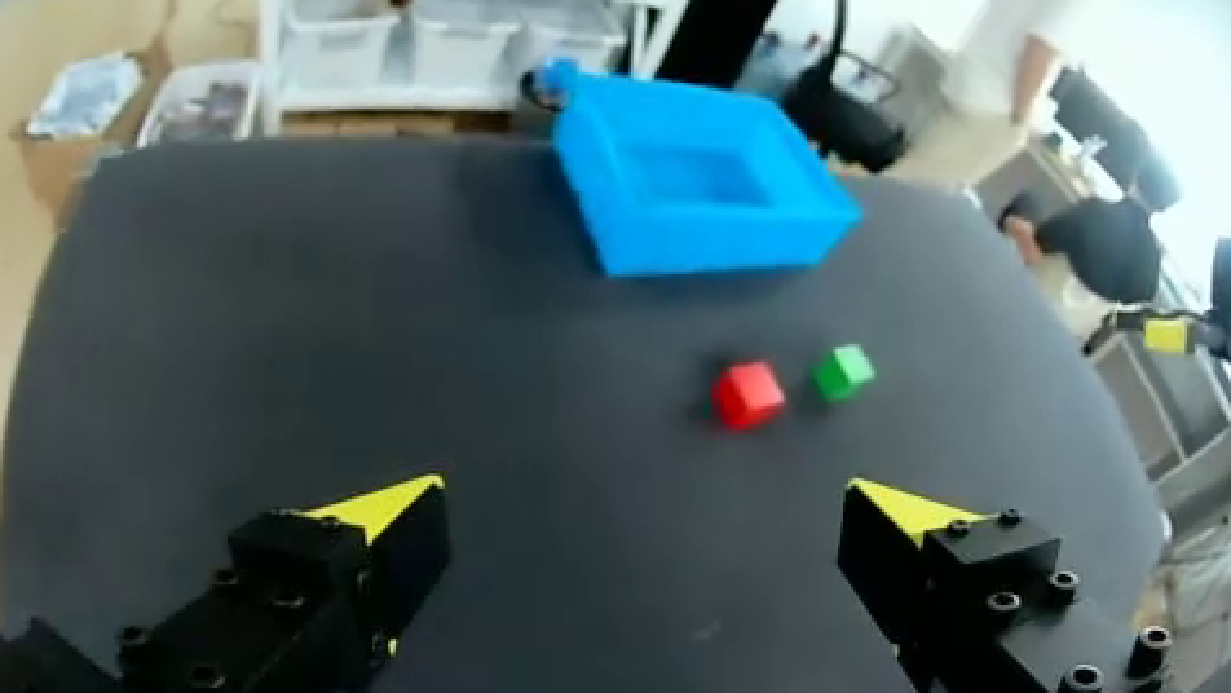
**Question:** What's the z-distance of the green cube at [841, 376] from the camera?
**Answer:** Depth: 38.5 centimeters.

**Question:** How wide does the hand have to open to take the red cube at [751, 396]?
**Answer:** Best guess: 4.2 centimeters.

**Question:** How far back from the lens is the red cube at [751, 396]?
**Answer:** About 33.4 centimeters from the camera.

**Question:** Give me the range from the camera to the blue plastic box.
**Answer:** 51.1 centimeters.

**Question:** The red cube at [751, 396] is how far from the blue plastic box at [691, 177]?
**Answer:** Roughly 24.9 centimeters in a straight line.

